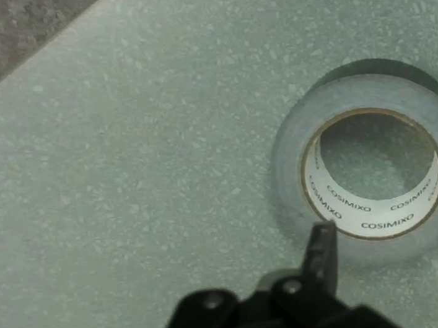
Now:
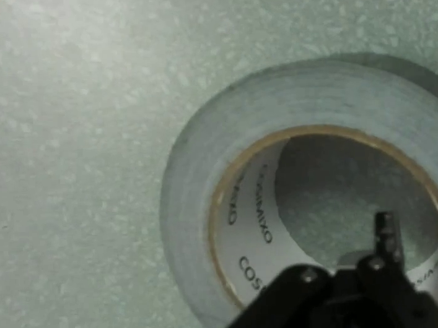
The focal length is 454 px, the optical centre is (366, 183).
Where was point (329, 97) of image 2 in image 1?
[393, 96]
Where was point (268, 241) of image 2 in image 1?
[317, 167]
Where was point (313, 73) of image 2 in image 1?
[387, 82]
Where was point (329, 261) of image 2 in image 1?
[347, 186]
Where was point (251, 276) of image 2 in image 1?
[313, 187]
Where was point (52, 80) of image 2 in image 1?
[171, 35]
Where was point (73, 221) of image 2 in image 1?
[161, 136]
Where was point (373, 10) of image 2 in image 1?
[408, 37]
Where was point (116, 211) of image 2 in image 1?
[199, 134]
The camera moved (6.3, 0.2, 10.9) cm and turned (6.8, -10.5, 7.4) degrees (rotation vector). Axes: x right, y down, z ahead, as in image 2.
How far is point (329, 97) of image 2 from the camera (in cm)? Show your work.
In image 1: (393, 96)
Lens distortion: small
Without the rotation = (393, 96) rotated by (-6.8, 10.5, -7.4) degrees = (469, 141)
Disparity in x = 469 - 329 = 140 px
Pixels from centre = 469 - 366 = 103 px
Depth = (focal length * move right - pixels from centre * move ahead) / disparity = (454 * 6.3 - 103 * 10.9) / 140 = (2860.2 - 1122.7) / 140 = 1737.5 / 140 = 12.4 cm
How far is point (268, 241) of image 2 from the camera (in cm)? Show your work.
In image 1: (317, 167)
Lens distortion: small
Without the rotation = (317, 167) rotated by (-6.8, 10.5, -7.4) degrees = (402, 222)
Disparity in x = 402 - 268 = 134 px
Pixels from centre = 402 - 366 = 36 px
Depth = (focal length * move right - pixels from centre * move ahead) / disparity = (454 * 6.3 - 36 * 10.9) / 134 = (2860.2 - 392.4) / 134 = 2467.8 / 134 = 18.4 cm
